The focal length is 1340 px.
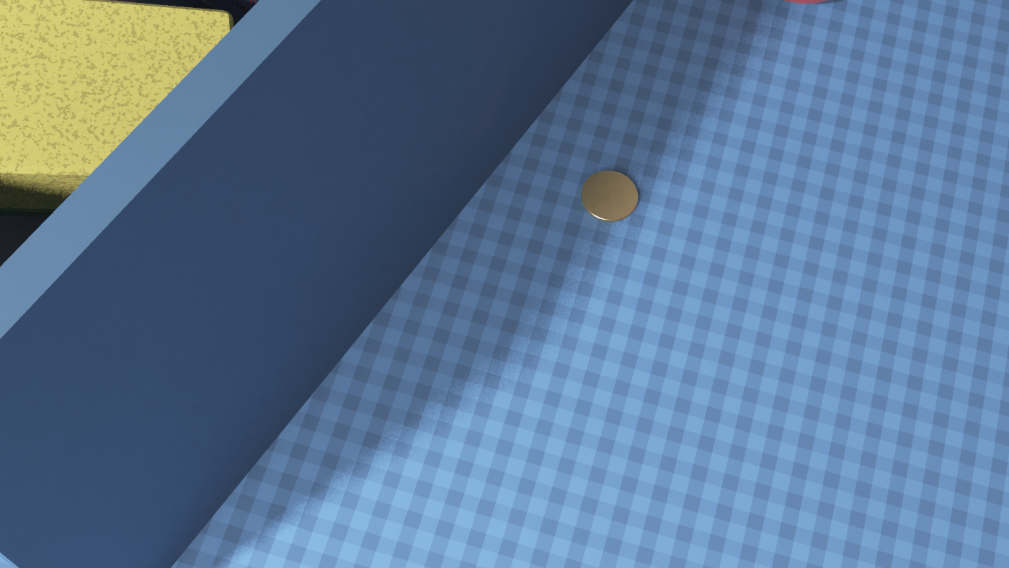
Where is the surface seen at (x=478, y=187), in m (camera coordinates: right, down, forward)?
(-0.011, -0.042, 0.578)

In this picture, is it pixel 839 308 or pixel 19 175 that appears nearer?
pixel 19 175

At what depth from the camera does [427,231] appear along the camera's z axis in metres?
0.550

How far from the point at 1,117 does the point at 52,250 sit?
4.99 inches

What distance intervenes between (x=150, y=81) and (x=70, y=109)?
2.9cm

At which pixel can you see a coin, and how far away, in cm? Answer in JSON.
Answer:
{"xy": [609, 196], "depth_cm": 58.0}

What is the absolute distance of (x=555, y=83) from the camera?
23.34 inches

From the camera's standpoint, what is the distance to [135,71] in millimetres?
448

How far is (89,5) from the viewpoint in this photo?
450 millimetres

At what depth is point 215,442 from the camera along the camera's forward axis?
0.472 meters

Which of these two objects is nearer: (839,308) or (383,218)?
(383,218)

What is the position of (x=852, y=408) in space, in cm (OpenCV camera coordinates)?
(14.2, 5.1, 54.6)

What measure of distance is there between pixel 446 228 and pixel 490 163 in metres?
0.034

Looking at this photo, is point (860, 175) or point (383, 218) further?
point (860, 175)

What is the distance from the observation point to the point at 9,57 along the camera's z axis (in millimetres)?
432

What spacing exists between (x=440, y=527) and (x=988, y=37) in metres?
0.345

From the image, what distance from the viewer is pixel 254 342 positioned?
45.0cm

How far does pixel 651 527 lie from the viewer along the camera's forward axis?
20.51 inches
